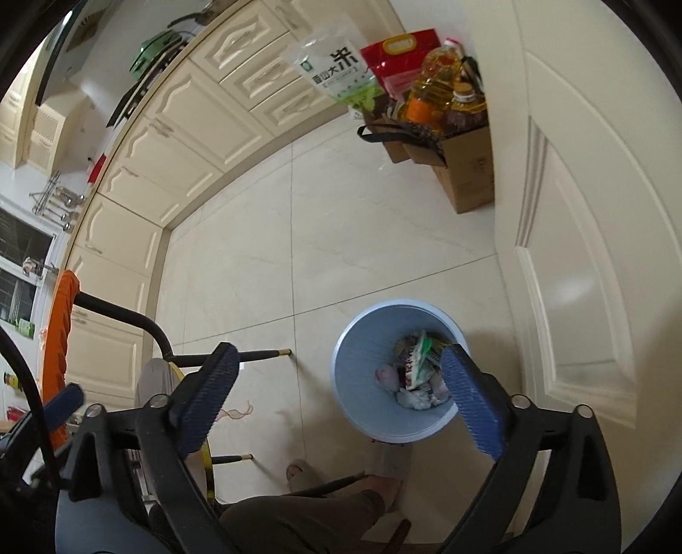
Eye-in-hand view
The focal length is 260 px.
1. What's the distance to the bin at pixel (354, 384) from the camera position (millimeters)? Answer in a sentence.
The depth of the bin at pixel (354, 384) is 511 millimeters.
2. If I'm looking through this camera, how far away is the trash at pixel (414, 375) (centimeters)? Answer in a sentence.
From the lens, the trash at pixel (414, 375) is about 56.8 centimeters away.
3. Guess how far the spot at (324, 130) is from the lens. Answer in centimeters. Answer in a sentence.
The camera sees the spot at (324, 130) at a depth of 120.2 centimeters.
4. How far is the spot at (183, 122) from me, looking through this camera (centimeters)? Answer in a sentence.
The distance from the camera to the spot at (183, 122) is 102.0 centimeters.
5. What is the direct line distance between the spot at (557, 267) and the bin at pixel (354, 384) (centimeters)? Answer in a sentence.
Taking depth into account, the spot at (557, 267) and the bin at pixel (354, 384) are 42.9 centimeters apart.
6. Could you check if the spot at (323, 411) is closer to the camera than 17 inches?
no
